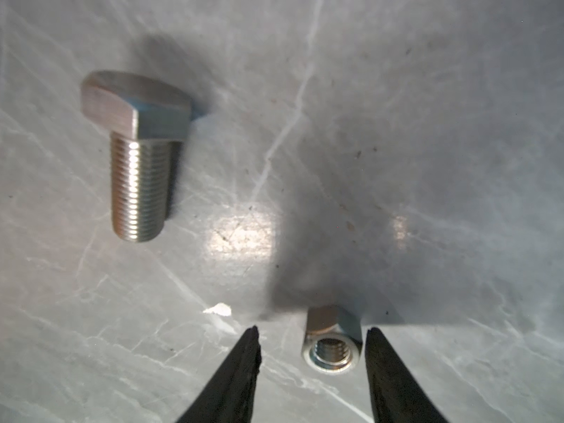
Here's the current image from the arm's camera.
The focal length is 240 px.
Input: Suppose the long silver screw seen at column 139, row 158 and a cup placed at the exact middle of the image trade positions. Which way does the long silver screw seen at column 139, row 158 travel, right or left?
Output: Right
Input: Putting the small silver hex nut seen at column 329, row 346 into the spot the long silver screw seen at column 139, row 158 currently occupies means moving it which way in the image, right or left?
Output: Left
